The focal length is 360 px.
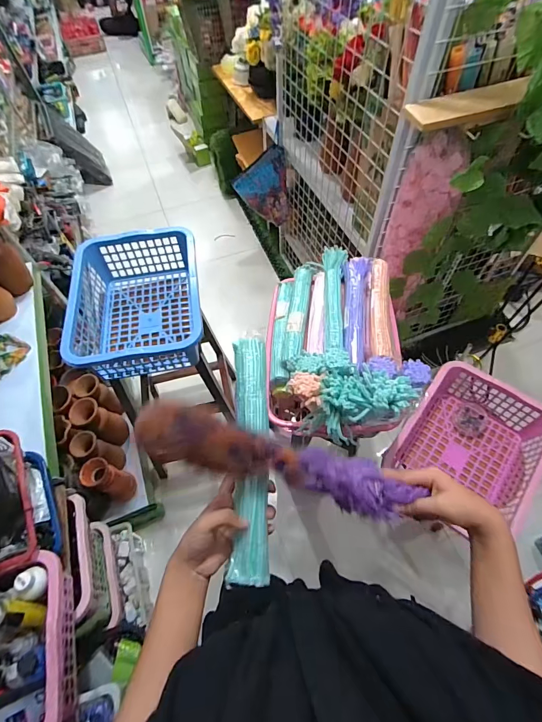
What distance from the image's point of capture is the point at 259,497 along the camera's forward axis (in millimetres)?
448

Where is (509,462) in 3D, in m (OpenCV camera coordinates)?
(0.661, 0.282, 1.008)

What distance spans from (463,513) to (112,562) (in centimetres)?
112.6

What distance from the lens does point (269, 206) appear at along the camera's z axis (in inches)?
68.53

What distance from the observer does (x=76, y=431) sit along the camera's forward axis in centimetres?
129.4

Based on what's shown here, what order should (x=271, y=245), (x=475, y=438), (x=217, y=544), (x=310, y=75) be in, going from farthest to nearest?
(x=271, y=245)
(x=310, y=75)
(x=475, y=438)
(x=217, y=544)

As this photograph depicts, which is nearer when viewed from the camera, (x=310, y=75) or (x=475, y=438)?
(x=475, y=438)

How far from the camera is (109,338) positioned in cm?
100.0

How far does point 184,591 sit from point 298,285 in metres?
0.732

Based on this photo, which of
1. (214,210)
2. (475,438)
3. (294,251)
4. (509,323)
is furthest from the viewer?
(214,210)

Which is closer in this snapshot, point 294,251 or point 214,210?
point 294,251

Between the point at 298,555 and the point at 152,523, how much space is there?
24.54 inches

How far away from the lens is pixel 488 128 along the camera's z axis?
31.56 inches

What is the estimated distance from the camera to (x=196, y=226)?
236.6cm

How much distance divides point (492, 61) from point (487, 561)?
39.07 inches

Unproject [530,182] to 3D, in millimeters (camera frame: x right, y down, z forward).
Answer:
(616, -423, 861)

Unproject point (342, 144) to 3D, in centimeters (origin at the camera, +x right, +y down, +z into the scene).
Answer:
(23.0, -69.7, 116.8)

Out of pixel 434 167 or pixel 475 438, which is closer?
pixel 434 167

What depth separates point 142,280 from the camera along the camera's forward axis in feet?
3.673

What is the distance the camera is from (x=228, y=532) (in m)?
0.465

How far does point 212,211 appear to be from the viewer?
243.5 centimetres

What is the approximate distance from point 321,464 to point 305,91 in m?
1.360

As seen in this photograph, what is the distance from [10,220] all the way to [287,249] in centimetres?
131.1
